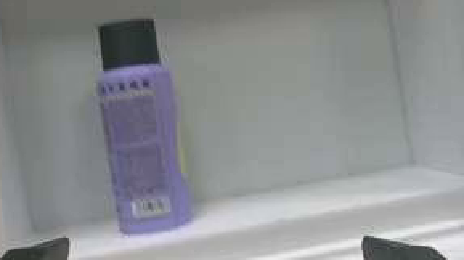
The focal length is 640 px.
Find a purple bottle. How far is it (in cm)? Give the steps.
Location: (137, 89)
Edge pixels: (124, 22), (157, 229)
Size in the image = √((157 - 124)² + (229 - 22)²) = 210 px
Actual size ≈ 12.0 cm
Distance from the camera = focal length · actual size / size in the image = 640 · 12.0 / 210 = 36.6 cm
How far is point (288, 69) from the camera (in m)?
0.441
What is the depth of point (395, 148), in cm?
44.5
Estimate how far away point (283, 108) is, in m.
0.440
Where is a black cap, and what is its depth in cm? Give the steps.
Location: (126, 40)
Edge pixels: (102, 47), (156, 40)
Size in the image = √((156 - 102)² + (47 - 40)²) = 54 px
Actual size ≈ 3.2 cm
Distance from the camera = focal length · actual size / size in the image = 640 · 3.2 / 54 = 37.9 cm
